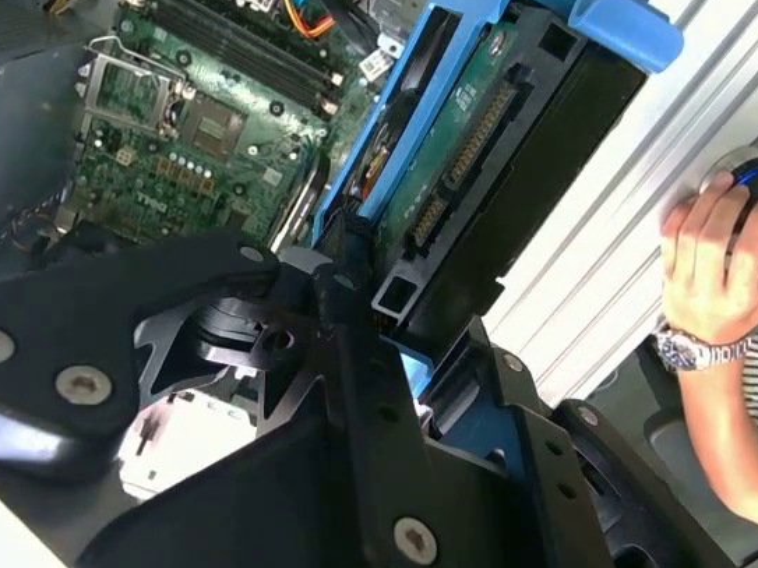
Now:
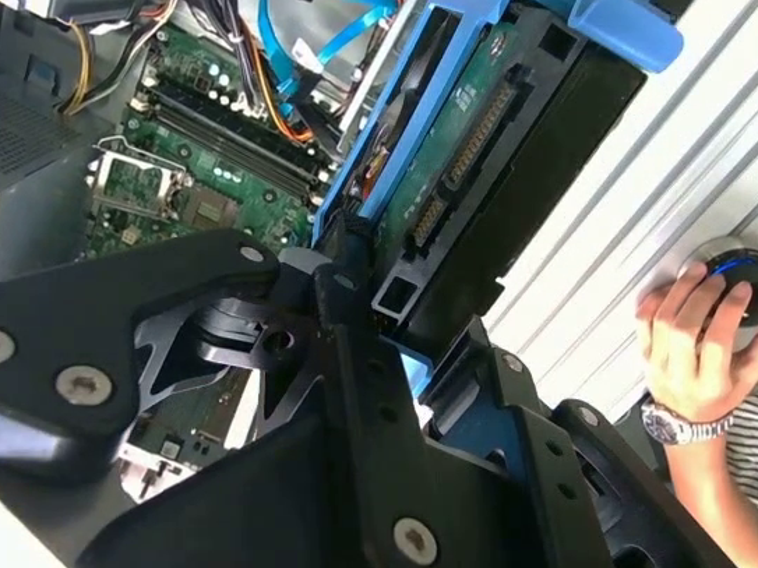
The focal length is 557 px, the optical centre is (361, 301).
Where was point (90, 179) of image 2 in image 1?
[80, 87]
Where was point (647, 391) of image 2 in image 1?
[663, 318]
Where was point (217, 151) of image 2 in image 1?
[220, 56]
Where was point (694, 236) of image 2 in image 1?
[716, 148]
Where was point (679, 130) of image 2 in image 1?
[706, 28]
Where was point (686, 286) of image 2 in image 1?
[711, 197]
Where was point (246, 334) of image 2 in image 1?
moved
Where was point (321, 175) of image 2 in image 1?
[335, 77]
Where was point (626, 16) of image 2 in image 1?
moved
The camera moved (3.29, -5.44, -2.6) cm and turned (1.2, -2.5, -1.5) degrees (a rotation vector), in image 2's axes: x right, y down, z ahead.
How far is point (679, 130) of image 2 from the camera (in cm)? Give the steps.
Match in image 1: (706, 28)
Lens distortion: small
Without the rotation = (706, 28) rotated by (-1.2, 2.5, 1.5) degrees = (744, 44)
Disparity in y = 44 - 130 = -86 px
Pixels from centre = 44 - 301 = -257 px
Depth = (focal length * move down - pixels from centre * move ahead) / disparity = (557 * (-5.44) - (-257) * (-2.6)) / (-86) = (-3030.08 - 668.2) / (-86) = -3698.28 / (-86) = 43.0 cm
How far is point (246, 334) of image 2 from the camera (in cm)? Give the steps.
Match in image 1: it moved, so can't triangulate
Estimated depth ~ 10.8 cm
